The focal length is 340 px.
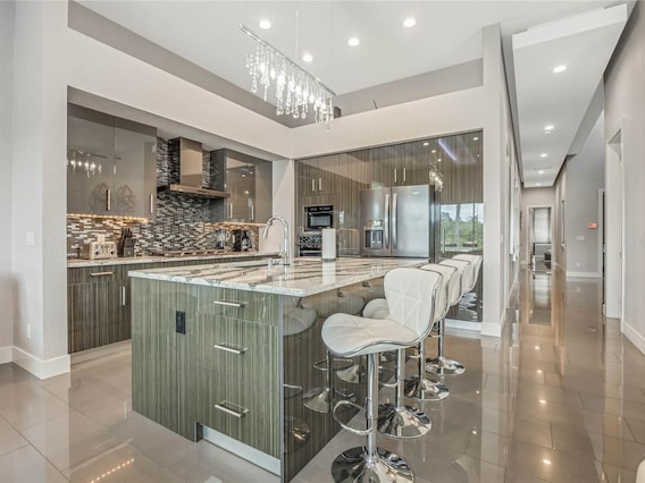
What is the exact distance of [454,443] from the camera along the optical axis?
1.88 meters

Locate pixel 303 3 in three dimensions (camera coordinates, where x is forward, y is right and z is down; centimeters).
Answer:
(339, -19, -234)

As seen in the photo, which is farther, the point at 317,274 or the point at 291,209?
the point at 291,209

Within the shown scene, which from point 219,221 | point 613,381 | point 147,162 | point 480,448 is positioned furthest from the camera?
point 219,221

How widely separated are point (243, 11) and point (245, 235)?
10.9ft

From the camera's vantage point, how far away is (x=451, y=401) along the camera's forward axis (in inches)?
92.8

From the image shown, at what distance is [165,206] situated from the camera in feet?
15.6

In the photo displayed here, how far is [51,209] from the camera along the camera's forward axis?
278cm

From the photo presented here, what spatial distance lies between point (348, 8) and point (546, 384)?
3.81 metres

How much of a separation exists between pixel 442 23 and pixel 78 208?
4.27 m

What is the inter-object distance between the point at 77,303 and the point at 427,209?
3.94 meters

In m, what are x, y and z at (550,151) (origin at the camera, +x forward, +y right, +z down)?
(8.46, 5.51, -2.19)

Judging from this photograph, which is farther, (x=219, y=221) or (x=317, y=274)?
(x=219, y=221)

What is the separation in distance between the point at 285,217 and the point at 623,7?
4.71 metres

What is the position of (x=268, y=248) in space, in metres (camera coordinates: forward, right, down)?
(6.21, -0.99, 0.13)

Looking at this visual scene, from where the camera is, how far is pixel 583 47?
3832 millimetres

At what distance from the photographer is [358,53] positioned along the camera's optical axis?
4311 millimetres

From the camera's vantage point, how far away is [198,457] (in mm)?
1759

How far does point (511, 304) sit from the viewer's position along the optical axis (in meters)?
5.94

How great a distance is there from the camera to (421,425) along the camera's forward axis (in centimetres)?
202

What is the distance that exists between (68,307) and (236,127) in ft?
9.47

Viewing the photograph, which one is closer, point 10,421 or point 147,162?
point 10,421

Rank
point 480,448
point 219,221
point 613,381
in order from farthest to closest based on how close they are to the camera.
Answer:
point 219,221 → point 613,381 → point 480,448
